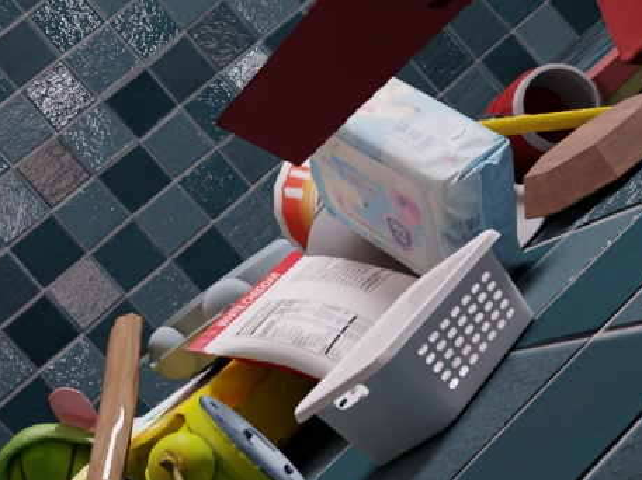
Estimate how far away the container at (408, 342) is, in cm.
65.4
